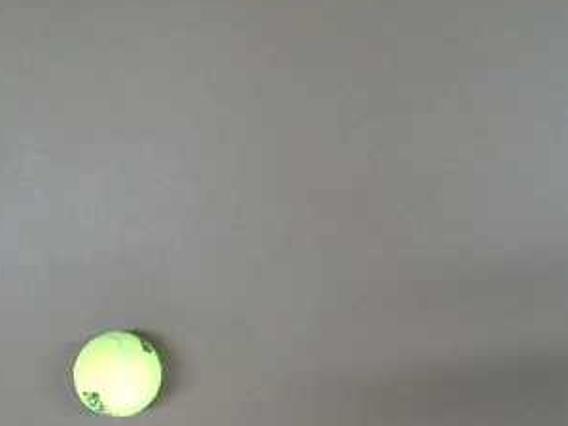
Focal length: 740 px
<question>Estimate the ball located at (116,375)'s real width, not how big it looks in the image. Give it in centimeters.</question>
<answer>About 6.8 cm, judging by the image.</answer>
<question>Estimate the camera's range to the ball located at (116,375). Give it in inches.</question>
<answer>About 22.6 in.</answer>
